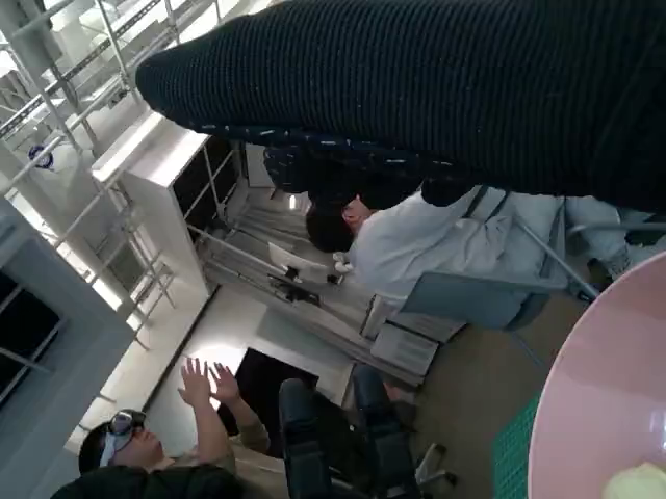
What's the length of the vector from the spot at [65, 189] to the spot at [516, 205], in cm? ~257.6 centimetres
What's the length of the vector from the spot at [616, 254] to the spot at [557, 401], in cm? ~134.0 centimetres
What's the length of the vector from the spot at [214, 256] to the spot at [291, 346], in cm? ~135.9 centimetres
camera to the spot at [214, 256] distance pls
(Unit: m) The camera is 4.805 metres from the spot at [214, 256].
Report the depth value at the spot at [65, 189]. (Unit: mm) Roughly 2583 millimetres.
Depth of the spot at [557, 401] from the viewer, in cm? About 28.8 centimetres.
